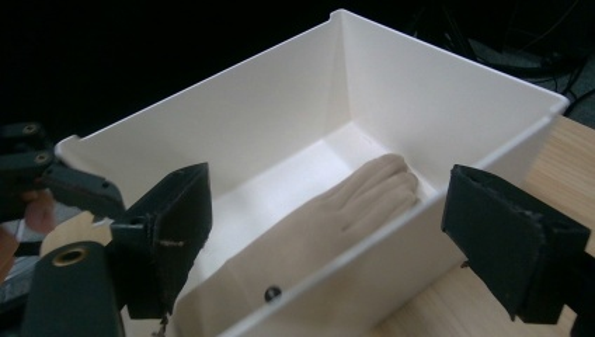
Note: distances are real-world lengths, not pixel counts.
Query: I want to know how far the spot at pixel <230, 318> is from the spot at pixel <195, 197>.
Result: Roughly 20.3 cm.
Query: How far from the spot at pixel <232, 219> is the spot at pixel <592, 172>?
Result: Around 36.2 cm.
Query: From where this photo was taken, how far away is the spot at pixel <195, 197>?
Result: Roughly 8.4 cm.
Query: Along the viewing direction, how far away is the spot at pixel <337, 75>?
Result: That's 34.5 cm.
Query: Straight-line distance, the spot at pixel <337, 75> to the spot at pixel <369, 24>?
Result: My estimate is 7.6 cm.
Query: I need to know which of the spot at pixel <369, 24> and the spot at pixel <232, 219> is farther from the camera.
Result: That's the spot at pixel <232, 219>.
